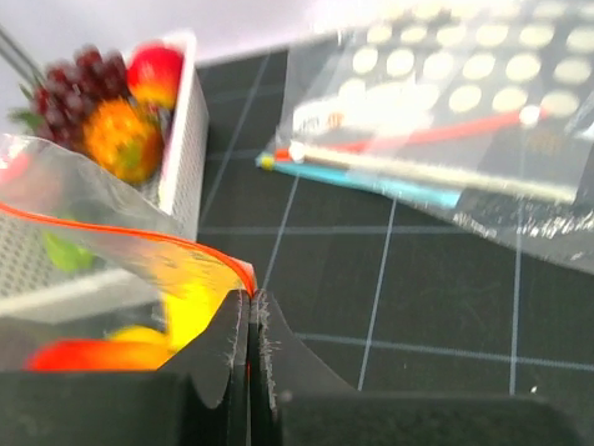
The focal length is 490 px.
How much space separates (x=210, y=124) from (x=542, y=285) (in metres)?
0.434

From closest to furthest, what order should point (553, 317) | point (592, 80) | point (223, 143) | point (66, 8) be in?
point (553, 317)
point (592, 80)
point (223, 143)
point (66, 8)

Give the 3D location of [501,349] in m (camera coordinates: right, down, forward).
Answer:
(0.144, 0.089, 0.352)

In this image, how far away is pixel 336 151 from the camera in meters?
0.508

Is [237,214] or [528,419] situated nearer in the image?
[528,419]

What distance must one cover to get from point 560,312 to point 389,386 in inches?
5.11

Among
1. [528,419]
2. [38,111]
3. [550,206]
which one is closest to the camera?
[528,419]

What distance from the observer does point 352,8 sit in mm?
623

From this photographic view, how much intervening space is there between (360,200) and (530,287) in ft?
0.552

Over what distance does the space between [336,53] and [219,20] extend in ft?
0.680

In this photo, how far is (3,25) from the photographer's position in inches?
31.29

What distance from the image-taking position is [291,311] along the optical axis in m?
0.431

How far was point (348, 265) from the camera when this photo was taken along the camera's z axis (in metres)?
0.438

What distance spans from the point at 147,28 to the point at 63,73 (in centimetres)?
25.2

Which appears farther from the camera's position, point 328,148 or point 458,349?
point 328,148

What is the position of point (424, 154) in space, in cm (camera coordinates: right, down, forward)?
(11.8, -6.3, 46.7)

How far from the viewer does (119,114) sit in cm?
55.0

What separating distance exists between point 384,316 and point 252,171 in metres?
0.239

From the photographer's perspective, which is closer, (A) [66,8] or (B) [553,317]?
(B) [553,317]

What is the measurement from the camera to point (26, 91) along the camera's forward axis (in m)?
0.833

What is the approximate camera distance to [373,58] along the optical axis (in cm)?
56.3

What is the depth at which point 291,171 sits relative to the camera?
0.527 meters

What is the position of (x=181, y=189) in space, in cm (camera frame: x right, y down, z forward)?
(-11.0, -3.2, 45.9)
